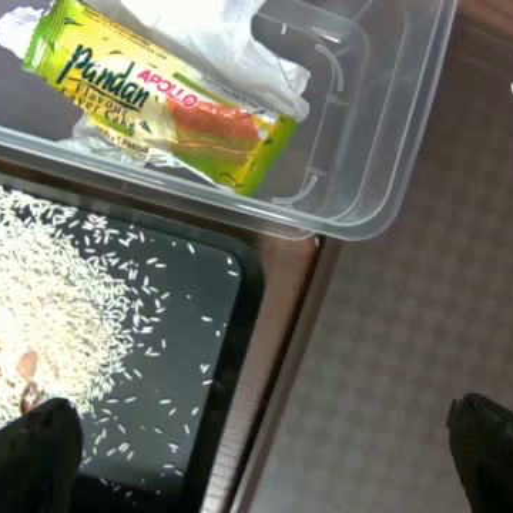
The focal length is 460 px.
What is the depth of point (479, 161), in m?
0.306
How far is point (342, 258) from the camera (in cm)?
29.7
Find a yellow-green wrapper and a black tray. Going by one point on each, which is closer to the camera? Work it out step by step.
Yellow-green wrapper: pixel (158, 107), depth ≈ 24.7 cm
Black tray: pixel (215, 292), depth ≈ 28.9 cm
Comparison: 24.7 < 28.9
Closer to the camera: yellow-green wrapper
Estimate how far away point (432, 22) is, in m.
0.197
